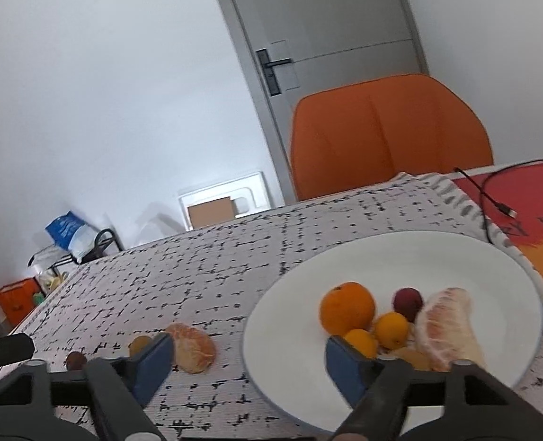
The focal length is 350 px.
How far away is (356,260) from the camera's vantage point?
30.3cm

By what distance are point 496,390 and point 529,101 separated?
112.0cm

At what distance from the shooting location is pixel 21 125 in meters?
1.734

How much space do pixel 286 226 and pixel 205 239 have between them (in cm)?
13.5

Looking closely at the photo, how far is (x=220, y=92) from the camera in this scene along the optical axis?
1661 millimetres

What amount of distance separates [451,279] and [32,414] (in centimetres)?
28.1

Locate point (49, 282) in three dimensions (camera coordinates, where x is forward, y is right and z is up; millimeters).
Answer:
(1950, -1438, -377)

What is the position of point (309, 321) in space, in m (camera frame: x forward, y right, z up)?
(0.265, 0.030, -0.078)

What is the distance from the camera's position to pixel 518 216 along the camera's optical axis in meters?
0.345

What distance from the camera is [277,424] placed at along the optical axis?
19.7cm

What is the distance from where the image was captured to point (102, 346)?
0.328 meters

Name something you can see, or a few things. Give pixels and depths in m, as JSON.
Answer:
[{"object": "plate", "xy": [404, 256], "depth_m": 0.290}, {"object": "door", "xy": [333, 14], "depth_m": 1.480}]

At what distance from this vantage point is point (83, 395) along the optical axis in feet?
0.243

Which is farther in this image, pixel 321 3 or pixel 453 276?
pixel 321 3

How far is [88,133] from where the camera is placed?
176.1 cm

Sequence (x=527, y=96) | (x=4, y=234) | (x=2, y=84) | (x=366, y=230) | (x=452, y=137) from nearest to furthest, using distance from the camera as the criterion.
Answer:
(x=366, y=230) → (x=452, y=137) → (x=527, y=96) → (x=2, y=84) → (x=4, y=234)

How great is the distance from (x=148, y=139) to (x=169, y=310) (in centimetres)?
159.7

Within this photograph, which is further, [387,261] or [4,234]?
[4,234]
